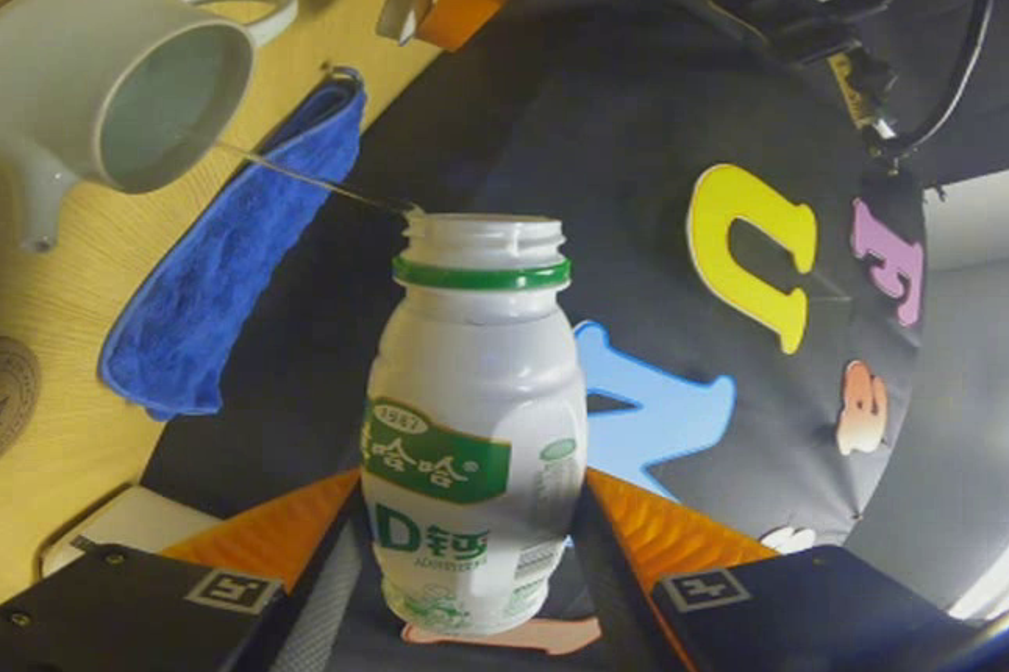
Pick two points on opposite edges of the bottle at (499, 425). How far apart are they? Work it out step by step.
Real size ≈ 5.4 cm
Edges: (364, 422), (586, 427)
Size in the image = √((586 − 364)² + (427 − 422)²) = 222 px
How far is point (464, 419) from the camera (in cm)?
9.8
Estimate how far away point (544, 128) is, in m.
0.539
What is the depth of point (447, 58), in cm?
53.2
